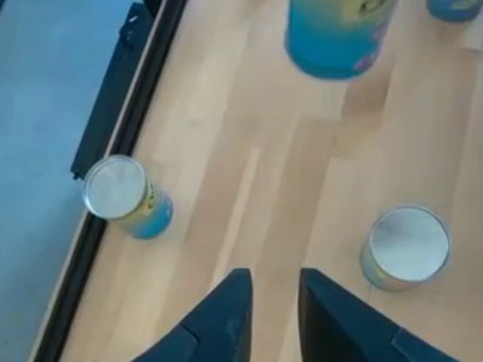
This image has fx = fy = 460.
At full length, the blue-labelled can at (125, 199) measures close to 4 inches.
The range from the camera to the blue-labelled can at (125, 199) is 18 inches.
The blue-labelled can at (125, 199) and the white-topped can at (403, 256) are 11 inches apart.
